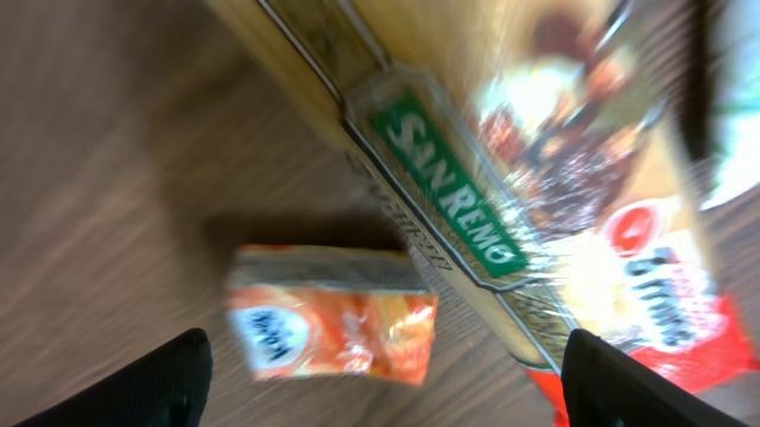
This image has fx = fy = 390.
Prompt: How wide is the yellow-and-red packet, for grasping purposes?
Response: approx. 7.0 cm

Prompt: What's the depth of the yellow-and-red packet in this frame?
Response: approx. 13.3 cm

